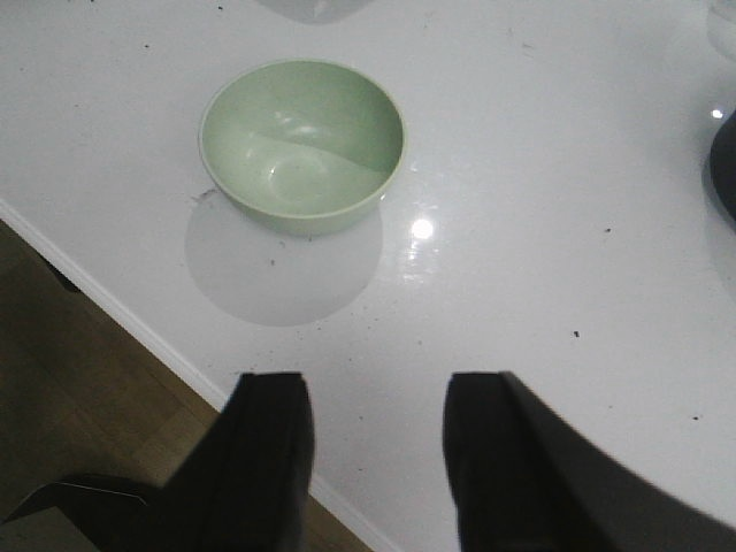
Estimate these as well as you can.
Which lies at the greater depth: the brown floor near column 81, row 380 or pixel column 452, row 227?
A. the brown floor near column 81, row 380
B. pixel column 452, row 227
A.
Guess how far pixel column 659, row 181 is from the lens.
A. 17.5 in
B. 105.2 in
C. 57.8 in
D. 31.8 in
A.
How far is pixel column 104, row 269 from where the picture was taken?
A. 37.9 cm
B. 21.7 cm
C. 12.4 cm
A.
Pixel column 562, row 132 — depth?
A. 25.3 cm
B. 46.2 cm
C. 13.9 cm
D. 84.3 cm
B.
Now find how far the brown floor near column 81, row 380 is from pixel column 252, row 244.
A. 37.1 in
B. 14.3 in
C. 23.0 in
A.
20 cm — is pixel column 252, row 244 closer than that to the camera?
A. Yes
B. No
B.
